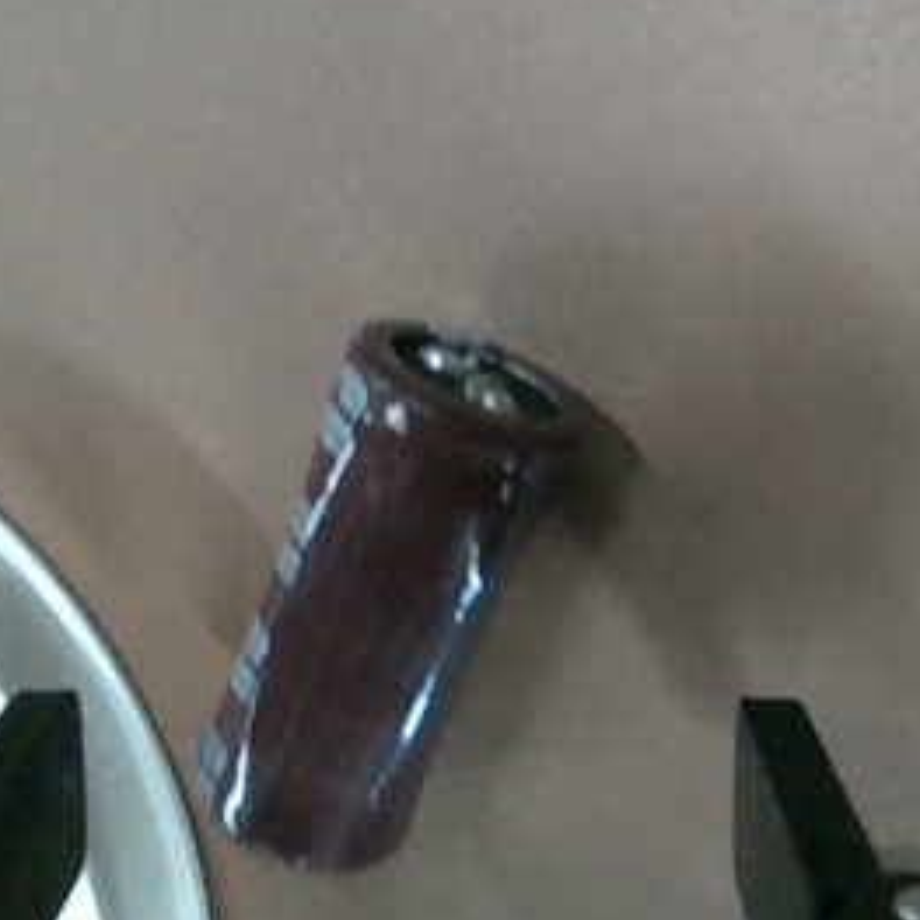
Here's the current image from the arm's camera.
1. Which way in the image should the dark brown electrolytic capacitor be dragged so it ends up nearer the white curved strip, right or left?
left
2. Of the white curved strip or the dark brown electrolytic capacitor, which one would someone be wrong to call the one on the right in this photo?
the white curved strip
